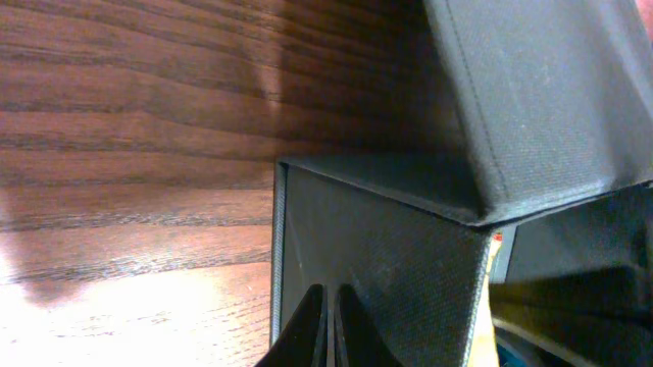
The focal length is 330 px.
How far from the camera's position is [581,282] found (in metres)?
0.127

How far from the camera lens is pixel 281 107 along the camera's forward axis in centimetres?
12.0

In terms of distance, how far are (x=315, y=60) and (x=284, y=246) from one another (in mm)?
72

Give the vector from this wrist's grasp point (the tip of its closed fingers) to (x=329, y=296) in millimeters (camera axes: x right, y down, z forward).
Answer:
(1, 1, 8)

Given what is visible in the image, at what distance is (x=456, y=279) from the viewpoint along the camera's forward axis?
64 millimetres

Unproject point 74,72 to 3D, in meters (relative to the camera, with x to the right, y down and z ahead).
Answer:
(-0.065, -0.028, 0.084)

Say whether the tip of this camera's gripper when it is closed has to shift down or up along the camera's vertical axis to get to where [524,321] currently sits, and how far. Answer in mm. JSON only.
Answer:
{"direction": "down", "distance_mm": 24}

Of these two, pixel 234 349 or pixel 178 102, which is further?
pixel 234 349

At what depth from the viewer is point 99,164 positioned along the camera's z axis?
92 millimetres

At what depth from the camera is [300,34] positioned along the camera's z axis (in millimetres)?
118

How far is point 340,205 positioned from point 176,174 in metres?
0.053

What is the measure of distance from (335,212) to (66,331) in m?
0.086

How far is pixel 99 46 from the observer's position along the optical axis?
86mm

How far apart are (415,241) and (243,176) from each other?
0.225 ft

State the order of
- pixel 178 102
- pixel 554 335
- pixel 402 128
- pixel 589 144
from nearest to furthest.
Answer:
pixel 589 144 → pixel 178 102 → pixel 554 335 → pixel 402 128

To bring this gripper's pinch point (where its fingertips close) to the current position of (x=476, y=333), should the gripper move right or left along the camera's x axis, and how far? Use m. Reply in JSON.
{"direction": "right", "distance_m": 0.031}

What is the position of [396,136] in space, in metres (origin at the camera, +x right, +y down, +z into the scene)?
(0.032, -0.023, 0.157)

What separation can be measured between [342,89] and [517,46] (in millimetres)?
71

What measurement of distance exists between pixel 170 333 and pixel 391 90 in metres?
0.130

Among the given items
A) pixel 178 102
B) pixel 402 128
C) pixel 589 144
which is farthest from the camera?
pixel 402 128

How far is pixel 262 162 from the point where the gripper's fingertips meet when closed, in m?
0.054

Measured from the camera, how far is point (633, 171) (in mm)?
86

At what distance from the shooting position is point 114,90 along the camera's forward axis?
90mm

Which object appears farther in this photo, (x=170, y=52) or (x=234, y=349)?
(x=234, y=349)

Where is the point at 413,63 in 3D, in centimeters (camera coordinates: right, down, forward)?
(3.9, -5.6, 15.3)

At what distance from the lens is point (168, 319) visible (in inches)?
4.44

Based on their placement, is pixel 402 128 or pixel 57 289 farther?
pixel 402 128
